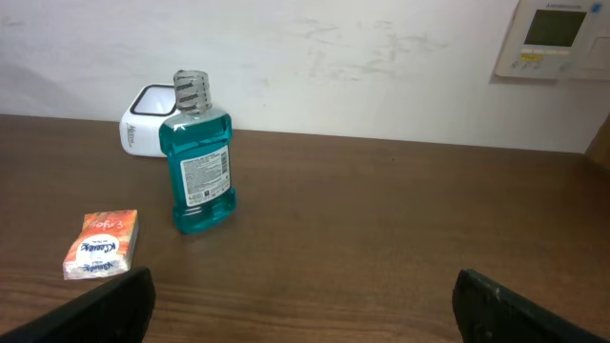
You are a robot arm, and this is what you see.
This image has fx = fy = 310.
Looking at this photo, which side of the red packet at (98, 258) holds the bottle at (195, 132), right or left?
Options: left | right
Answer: right
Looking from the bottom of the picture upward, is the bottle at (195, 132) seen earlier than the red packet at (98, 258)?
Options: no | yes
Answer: no
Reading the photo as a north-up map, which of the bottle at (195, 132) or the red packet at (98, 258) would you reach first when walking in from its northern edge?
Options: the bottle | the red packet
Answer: the bottle
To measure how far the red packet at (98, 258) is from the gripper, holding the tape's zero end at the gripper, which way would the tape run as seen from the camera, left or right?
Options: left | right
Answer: left
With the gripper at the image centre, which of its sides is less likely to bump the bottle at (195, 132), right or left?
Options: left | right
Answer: right
